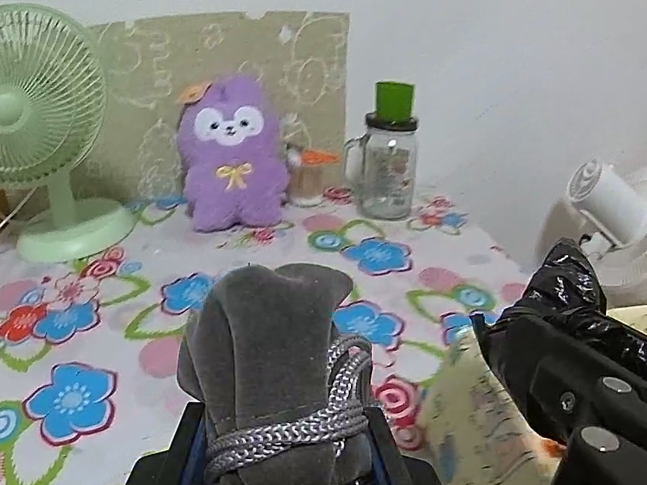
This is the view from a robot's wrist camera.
Width across the purple plush toy at pixel column 230, row 127, please. (Unit: meters) Answer in JSON.
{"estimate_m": 0.130}
depth from camera for the purple plush toy at pixel column 230, row 127
(Unit: meters) Answer in JSON.
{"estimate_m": 0.587}
Which one's further back, the grey velvet pouch at pixel column 251, row 360 or the floral cloth at pixel column 32, row 394? Answer in JSON.
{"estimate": "floral cloth"}
